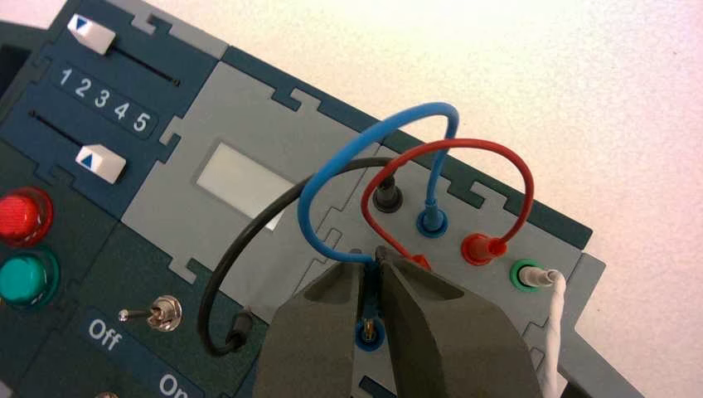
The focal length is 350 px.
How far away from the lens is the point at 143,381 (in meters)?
0.167

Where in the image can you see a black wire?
(255, 227)

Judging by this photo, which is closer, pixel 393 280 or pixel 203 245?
pixel 393 280

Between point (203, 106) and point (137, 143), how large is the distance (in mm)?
41

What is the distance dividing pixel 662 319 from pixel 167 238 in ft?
0.960

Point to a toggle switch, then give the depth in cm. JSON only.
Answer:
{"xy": [161, 314], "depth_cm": 16.5}

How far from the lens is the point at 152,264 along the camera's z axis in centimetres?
17.5

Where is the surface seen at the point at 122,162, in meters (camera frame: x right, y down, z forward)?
(-0.117, -0.018, 0.180)

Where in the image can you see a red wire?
(496, 149)

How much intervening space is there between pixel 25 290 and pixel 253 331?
0.390ft

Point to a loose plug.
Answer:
(238,324)

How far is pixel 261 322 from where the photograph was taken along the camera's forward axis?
163mm

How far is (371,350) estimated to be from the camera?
0.153m

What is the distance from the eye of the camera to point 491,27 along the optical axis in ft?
0.850

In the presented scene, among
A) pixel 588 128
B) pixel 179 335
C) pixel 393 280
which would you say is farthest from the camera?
pixel 588 128

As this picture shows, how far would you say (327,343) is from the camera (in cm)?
7.1

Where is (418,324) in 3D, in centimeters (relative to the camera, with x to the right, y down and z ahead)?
(1.6, 3.0, 8.3)

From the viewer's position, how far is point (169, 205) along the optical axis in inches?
7.03

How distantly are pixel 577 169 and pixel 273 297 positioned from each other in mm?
212

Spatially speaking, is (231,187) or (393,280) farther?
(231,187)

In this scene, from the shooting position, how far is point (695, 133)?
0.752 feet

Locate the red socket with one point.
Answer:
(480, 247)

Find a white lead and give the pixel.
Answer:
[554,316]
